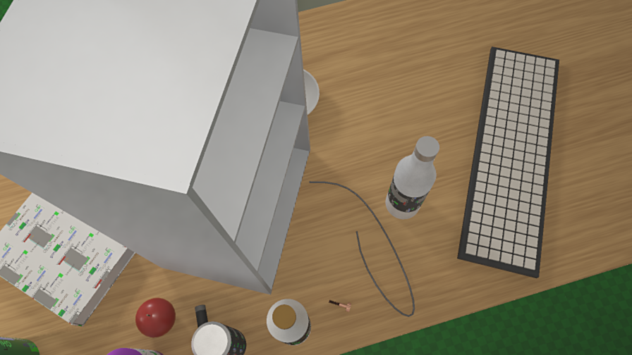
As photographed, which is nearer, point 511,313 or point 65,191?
point 65,191

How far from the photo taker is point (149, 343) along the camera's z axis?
758mm

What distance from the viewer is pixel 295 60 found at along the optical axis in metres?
0.612

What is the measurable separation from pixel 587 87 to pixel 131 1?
851 mm

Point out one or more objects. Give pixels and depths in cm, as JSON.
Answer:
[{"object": "keyboard", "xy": [511, 164], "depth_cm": 83.6}, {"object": "bottle", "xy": [412, 179], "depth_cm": 67.6}]

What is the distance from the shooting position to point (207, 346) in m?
0.626

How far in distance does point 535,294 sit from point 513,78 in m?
0.859

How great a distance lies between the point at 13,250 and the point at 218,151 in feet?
1.645

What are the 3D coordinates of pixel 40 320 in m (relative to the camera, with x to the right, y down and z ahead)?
(-0.451, 0.234, 0.776)

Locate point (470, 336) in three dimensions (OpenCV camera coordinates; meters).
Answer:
(0.470, 0.483, 1.439)

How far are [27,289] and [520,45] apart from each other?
997 millimetres

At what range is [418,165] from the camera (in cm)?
64.5

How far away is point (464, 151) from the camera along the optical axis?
2.841 feet

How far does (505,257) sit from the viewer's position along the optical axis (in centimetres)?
77.6

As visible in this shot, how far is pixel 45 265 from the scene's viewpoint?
772 millimetres

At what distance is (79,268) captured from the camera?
769 mm

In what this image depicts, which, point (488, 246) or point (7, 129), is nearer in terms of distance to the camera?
point (7, 129)

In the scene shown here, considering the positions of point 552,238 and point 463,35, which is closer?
point 552,238
